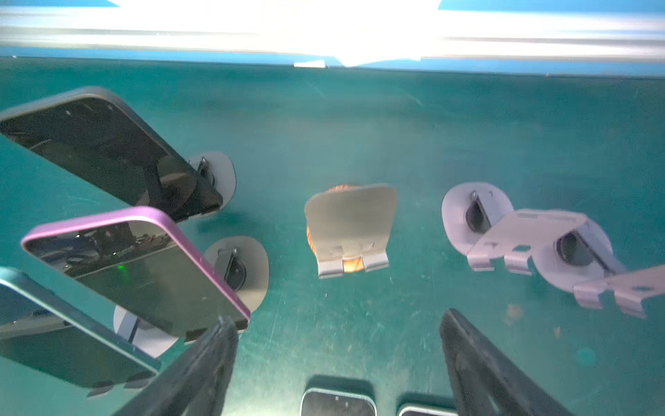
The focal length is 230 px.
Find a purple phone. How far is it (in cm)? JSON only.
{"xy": [125, 252], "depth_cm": 13.1}
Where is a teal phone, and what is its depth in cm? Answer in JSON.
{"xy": [86, 348], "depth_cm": 17.2}
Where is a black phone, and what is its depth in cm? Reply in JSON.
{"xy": [79, 127], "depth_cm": 15.3}
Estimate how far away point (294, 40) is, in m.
0.264
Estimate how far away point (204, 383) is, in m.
0.077
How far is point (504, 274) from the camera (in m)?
0.251
